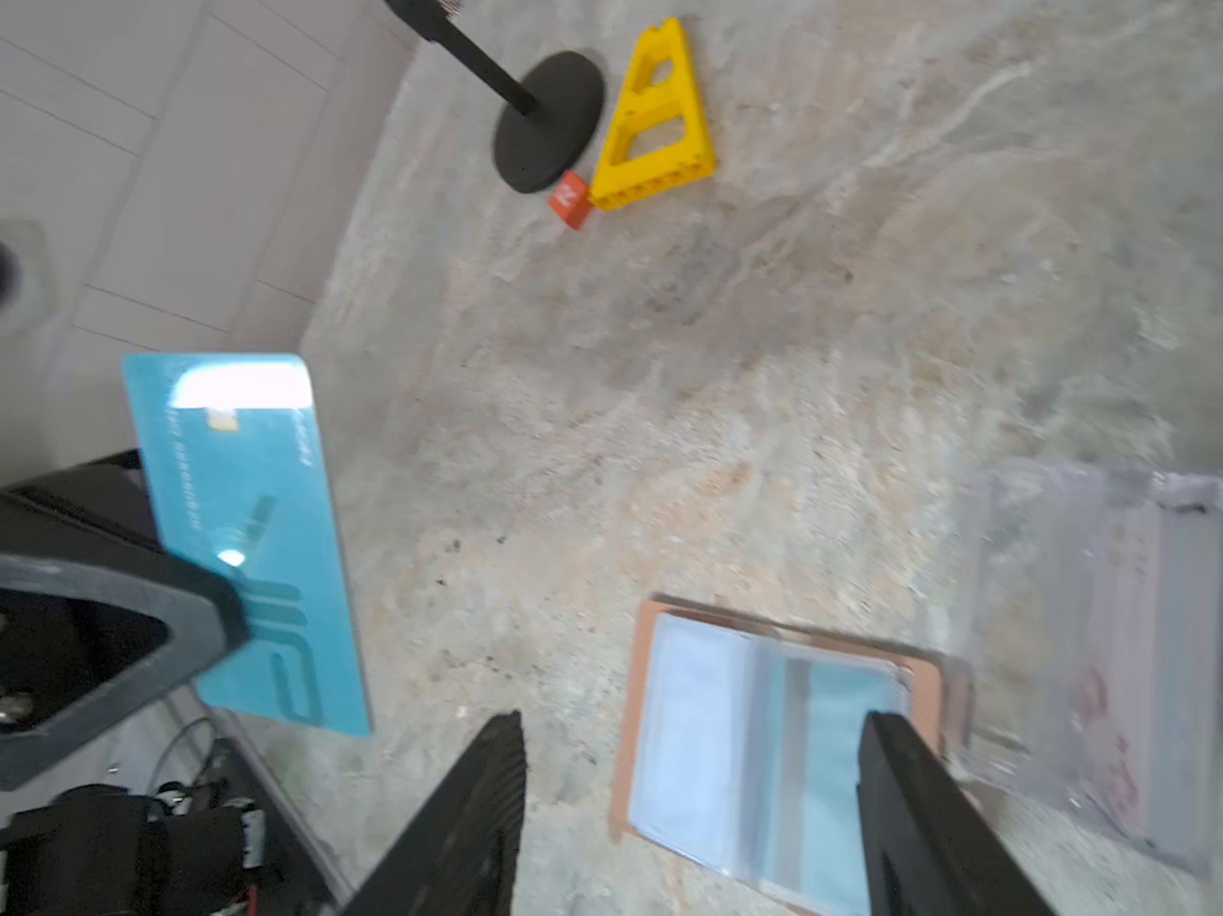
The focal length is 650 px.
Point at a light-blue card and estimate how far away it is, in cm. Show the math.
Position in the image: (222, 411)
Endpoints: (212, 354), (279, 719)
Span in pixels = √((279 − 212)² + (719 − 354)²) = 371 px
Physical span ≈ 8.8 cm
Distance from the camera = focal length × physical span / span in pixels = 650 × 8.8 / 371 = 15.4 cm
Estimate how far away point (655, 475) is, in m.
0.396
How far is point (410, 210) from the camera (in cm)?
66.4
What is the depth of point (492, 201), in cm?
58.0
